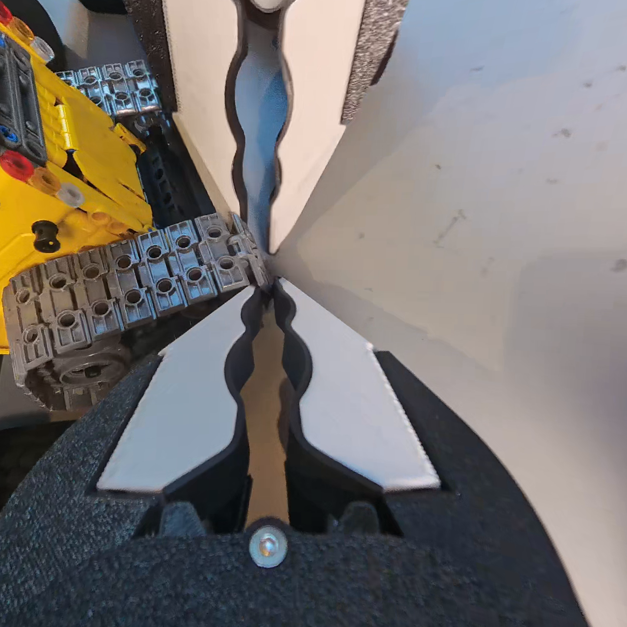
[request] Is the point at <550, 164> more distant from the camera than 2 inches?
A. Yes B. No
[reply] A. Yes
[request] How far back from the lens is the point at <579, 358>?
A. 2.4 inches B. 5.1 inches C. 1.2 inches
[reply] B. 5.1 inches
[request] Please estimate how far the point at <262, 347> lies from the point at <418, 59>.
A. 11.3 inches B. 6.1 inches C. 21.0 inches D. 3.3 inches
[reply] B. 6.1 inches
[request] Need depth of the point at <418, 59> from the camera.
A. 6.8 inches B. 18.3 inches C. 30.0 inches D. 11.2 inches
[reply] A. 6.8 inches
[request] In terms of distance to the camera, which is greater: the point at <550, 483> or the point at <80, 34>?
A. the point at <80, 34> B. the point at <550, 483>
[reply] A. the point at <80, 34>
